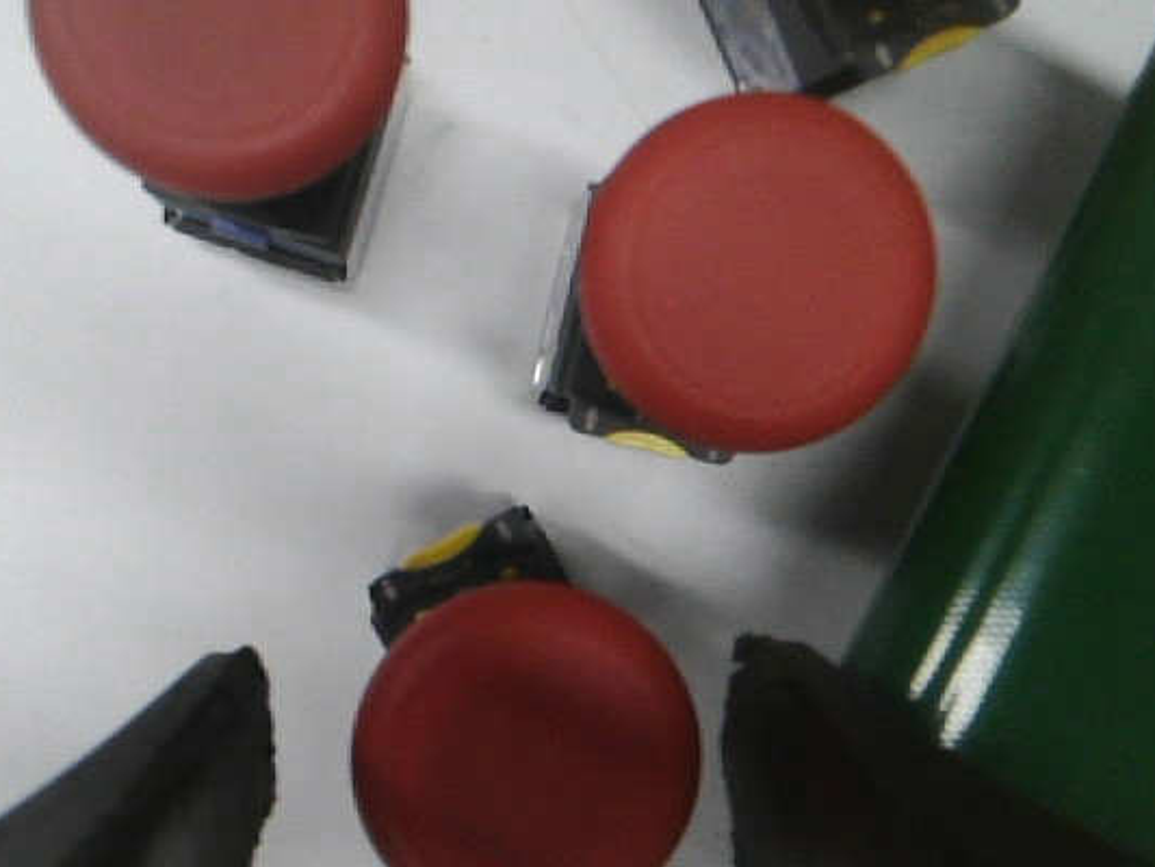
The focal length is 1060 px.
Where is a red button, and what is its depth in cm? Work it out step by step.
Position in the image: (529, 746)
Edges: (354, 756), (698, 756)
Size in pixels = 698 - 354 = 344 px
Real size ≈ 3.8 cm
Distance = focal length * real size / size in pixels = 1060 * 3.8 / 344 = 11.7 cm
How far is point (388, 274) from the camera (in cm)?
18.5
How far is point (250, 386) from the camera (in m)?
0.185
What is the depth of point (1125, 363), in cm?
12.3
